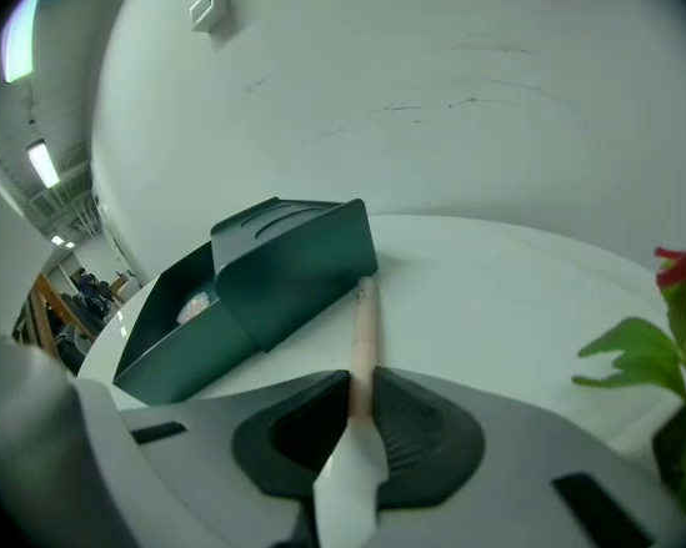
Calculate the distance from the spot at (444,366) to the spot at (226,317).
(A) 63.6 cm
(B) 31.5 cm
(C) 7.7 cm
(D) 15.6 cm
(D)
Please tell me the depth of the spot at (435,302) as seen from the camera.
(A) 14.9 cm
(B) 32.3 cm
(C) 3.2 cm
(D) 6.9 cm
(A)
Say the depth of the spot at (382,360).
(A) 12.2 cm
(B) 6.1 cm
(A)
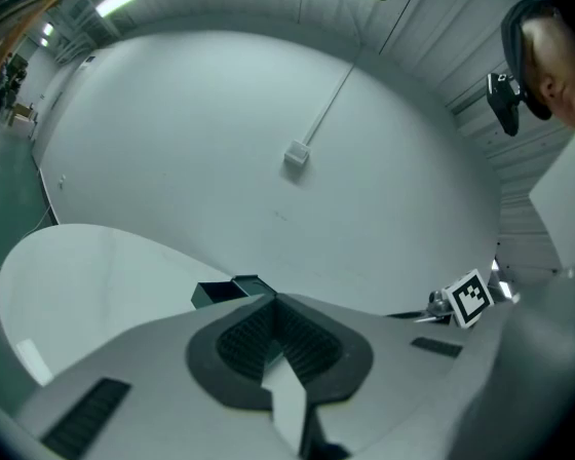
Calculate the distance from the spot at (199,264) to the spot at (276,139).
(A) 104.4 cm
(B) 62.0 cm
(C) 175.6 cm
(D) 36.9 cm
(B)
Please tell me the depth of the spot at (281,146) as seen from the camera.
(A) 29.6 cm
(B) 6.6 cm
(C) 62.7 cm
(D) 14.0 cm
(C)
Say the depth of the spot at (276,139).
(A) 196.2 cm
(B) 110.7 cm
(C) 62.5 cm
(C)
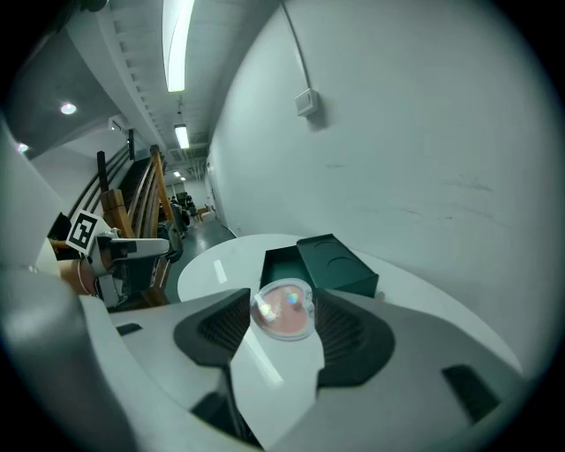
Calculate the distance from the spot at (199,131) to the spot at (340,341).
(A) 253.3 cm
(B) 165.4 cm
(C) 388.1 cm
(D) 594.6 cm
(C)
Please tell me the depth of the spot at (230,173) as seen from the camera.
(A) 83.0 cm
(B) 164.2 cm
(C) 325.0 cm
(B)
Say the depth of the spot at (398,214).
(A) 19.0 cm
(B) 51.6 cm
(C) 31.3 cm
(C)
